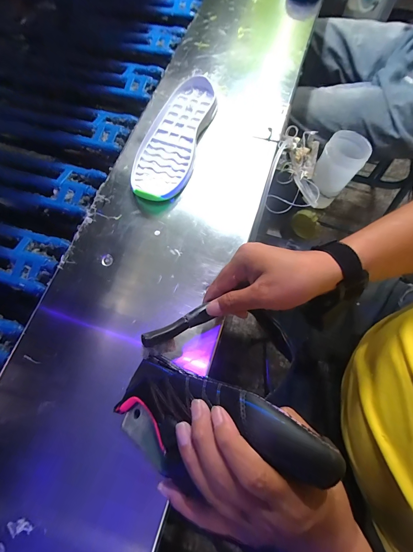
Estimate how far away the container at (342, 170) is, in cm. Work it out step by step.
Edges: (369, 142), (315, 208)
True size ~ 15.6 cm
Size in the image = sqrt((369 - 315)**2 + (208 - 142)**2) = 85 px
Focal length ~ 280 px
Distance = focal length * true size / size in the image = 280 * 15.6 / 85 = 51.4 cm
